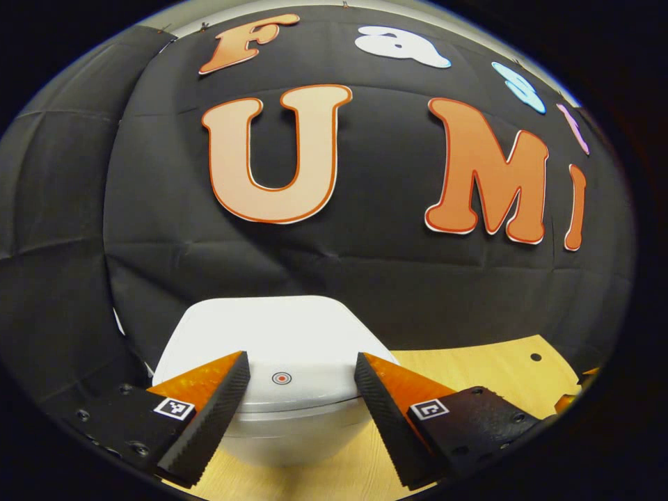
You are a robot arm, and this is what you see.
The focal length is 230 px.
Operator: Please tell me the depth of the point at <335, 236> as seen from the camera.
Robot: 45.6 centimetres
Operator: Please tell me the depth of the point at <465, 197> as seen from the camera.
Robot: 36.7 centimetres
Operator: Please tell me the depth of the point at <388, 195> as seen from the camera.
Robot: 40.1 centimetres
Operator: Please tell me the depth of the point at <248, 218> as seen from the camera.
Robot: 43.7 centimetres
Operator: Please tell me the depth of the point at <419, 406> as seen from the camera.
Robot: 7.1 centimetres
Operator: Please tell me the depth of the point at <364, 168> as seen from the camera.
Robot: 38.6 centimetres
